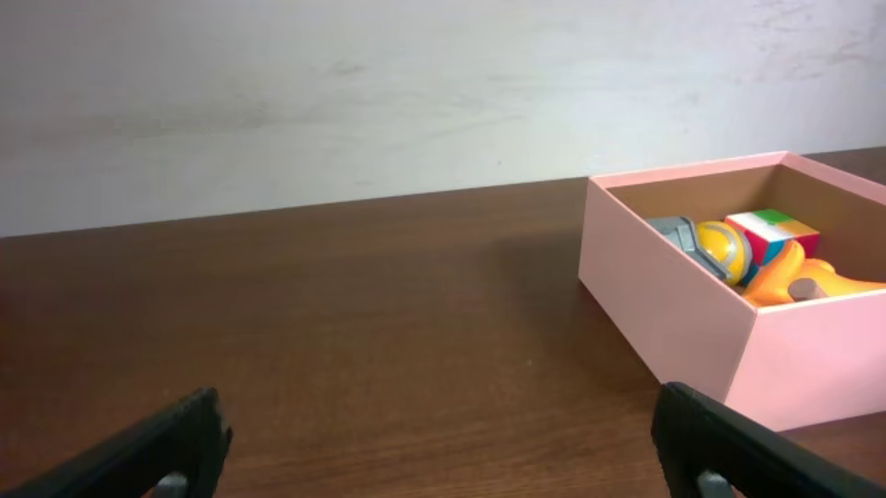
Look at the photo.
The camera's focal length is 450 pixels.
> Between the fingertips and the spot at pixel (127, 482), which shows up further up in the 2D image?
The fingertips
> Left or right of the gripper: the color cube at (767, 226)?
Right
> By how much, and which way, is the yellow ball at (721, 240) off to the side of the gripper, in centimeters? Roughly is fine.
23 centimeters right
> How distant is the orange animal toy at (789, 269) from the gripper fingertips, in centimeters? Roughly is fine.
30 centimeters
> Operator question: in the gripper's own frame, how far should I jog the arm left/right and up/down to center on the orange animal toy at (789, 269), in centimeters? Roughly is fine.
22 centimeters right, 7 centimeters down
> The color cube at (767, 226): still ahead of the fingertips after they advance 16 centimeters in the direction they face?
Yes
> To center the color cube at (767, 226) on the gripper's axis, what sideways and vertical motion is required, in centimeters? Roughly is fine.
28 centimeters right, 8 centimeters down
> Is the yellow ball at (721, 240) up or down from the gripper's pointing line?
Down
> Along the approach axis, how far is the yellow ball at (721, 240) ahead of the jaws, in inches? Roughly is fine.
10 inches
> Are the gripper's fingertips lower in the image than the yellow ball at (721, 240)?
Yes
